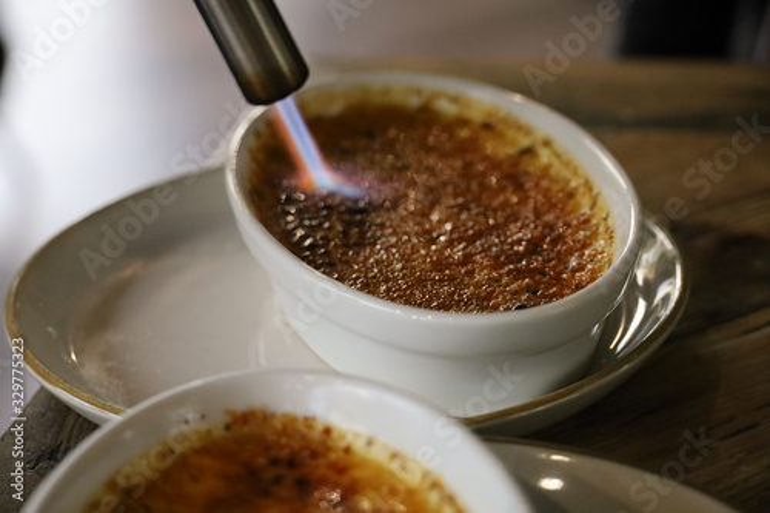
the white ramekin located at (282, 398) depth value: 10.5in
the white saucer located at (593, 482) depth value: 10.8in
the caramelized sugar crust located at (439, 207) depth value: 14.3in
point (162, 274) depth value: 14.6in
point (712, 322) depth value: 13.8in
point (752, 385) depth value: 12.9in
